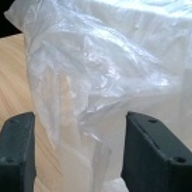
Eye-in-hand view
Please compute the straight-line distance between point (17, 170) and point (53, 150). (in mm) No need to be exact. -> 220
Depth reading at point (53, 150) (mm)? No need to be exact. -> 285
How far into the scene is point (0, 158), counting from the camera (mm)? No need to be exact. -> 71
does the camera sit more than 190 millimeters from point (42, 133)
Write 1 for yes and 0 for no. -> 1
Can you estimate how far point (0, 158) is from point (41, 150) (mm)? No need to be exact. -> 218
